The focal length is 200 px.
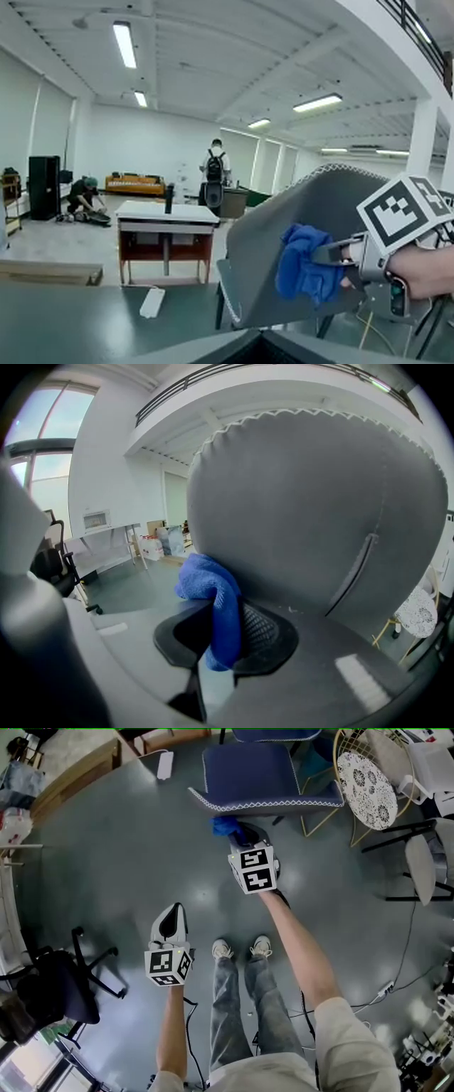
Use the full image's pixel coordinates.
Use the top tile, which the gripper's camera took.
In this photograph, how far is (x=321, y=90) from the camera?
3.42 metres

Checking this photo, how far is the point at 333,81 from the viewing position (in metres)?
2.99

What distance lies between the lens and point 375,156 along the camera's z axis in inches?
191.71

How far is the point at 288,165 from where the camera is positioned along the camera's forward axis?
5520 millimetres

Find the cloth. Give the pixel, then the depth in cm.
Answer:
(303,268), 29.8 cm

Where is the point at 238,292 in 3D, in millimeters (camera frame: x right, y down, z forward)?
(20, 232, 380)

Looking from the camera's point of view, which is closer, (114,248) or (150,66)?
(114,248)

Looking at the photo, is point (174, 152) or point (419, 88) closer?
point (419, 88)

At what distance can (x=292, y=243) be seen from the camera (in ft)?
0.94

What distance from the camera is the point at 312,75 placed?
288.3 cm

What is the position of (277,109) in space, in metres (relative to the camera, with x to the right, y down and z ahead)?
(1.214, -1.865, 4.970)

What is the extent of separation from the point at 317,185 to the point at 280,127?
5407mm

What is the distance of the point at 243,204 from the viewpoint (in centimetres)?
425.3

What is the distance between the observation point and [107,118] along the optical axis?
5.12m

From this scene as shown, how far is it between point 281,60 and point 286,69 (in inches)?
6.11

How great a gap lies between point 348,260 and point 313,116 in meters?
5.28

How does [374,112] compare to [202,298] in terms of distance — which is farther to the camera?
[374,112]

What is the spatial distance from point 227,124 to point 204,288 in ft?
16.00
